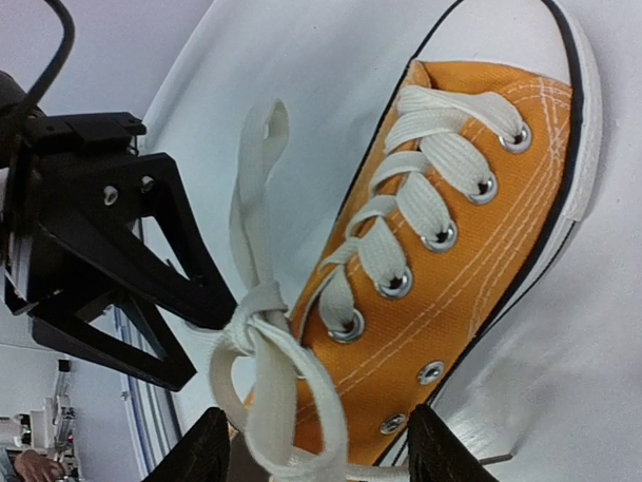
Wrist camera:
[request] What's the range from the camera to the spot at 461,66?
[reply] 3.9 in
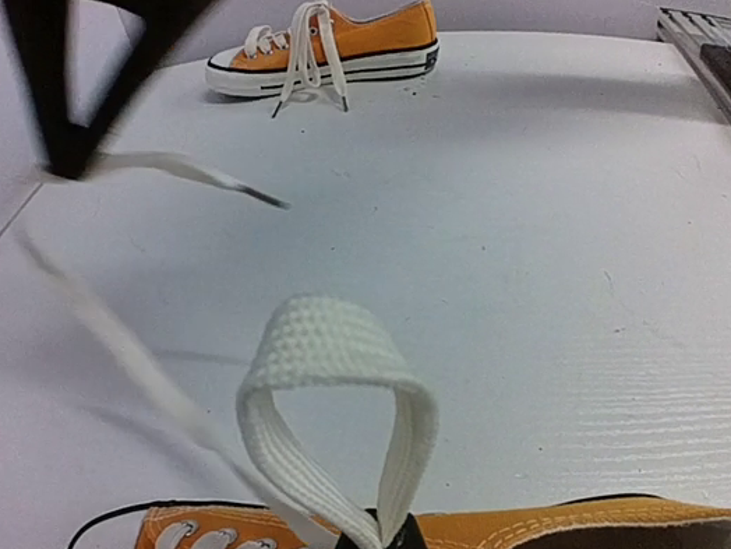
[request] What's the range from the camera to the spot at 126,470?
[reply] 8.3 in
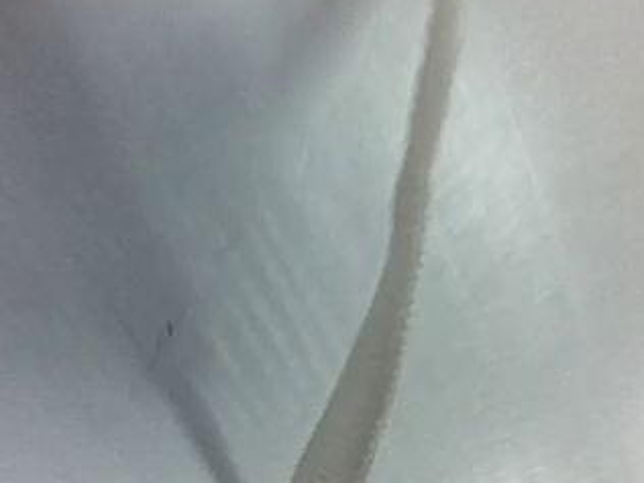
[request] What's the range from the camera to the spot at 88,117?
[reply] 4.0 in
